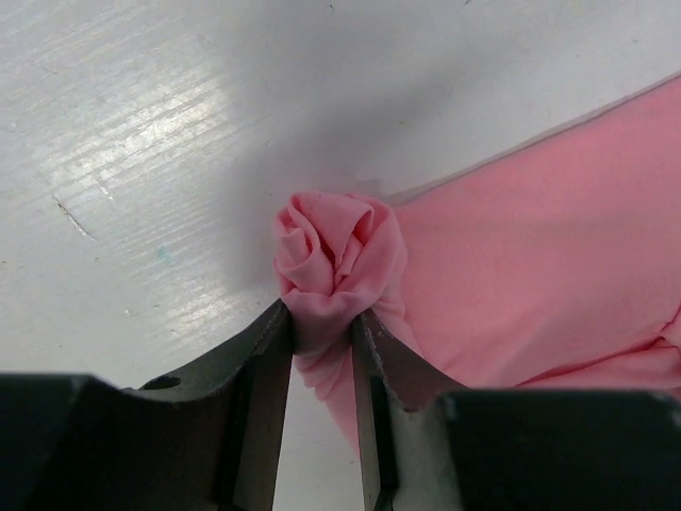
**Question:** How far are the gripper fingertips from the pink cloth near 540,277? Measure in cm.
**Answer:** 10.2 cm

